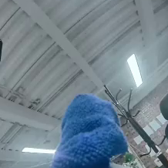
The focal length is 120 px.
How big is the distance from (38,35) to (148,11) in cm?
197.2

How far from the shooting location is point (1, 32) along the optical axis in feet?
4.368

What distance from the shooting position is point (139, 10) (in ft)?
6.520

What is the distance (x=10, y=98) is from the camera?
1.943 meters

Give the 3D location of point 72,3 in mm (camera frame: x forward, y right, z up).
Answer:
(1538, -162, 1153)

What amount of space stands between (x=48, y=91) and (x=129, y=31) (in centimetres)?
204.0

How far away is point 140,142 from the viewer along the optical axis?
8.679 feet

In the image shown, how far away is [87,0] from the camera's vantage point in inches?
62.69

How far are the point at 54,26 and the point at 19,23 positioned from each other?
0.473 m

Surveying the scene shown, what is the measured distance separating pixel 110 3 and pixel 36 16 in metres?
1.197

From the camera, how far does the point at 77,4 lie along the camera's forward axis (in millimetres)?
1573

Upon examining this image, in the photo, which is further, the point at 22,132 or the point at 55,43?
the point at 22,132

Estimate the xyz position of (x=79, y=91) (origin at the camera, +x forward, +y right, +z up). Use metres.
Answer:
(2.669, -0.097, -0.165)

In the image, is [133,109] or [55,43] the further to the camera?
[133,109]

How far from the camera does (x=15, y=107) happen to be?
1972 millimetres

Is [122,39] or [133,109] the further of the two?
[133,109]

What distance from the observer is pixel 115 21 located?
199.0 centimetres
